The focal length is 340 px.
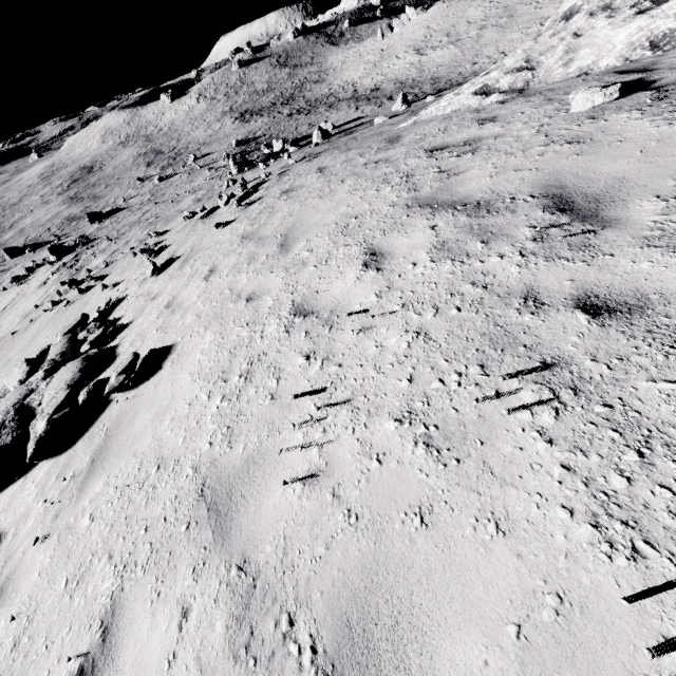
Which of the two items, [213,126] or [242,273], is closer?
[242,273]

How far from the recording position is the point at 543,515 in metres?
1.62

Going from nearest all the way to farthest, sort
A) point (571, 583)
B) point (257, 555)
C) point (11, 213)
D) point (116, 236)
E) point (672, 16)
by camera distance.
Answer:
1. point (571, 583)
2. point (257, 555)
3. point (672, 16)
4. point (116, 236)
5. point (11, 213)

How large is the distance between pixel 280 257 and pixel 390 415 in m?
3.94

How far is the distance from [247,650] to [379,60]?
263 feet

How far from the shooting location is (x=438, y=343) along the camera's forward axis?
2660mm

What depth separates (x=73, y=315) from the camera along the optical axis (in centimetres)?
1226

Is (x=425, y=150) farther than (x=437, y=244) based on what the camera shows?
Yes

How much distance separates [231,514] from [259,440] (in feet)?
1.96

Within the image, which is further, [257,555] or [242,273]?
[242,273]

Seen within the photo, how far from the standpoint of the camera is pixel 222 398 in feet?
12.1

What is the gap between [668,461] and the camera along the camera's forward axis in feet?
5.11

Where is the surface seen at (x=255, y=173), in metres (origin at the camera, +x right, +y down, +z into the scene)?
(-5.03, -9.95, 20.48)

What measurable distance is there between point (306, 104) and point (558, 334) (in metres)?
69.4

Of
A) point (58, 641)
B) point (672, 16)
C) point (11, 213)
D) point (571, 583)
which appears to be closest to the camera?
point (571, 583)

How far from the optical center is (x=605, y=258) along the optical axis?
2.53 metres

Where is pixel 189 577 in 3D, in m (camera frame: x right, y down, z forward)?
(-1.05, 1.69, 2.38)

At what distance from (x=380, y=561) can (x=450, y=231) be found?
320cm

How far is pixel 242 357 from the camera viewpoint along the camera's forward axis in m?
4.05

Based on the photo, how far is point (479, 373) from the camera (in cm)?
232

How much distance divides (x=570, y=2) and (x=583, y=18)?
1083mm

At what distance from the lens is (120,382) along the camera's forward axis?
496 centimetres

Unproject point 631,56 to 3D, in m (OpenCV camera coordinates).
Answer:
(4.80, -4.61, 5.54)
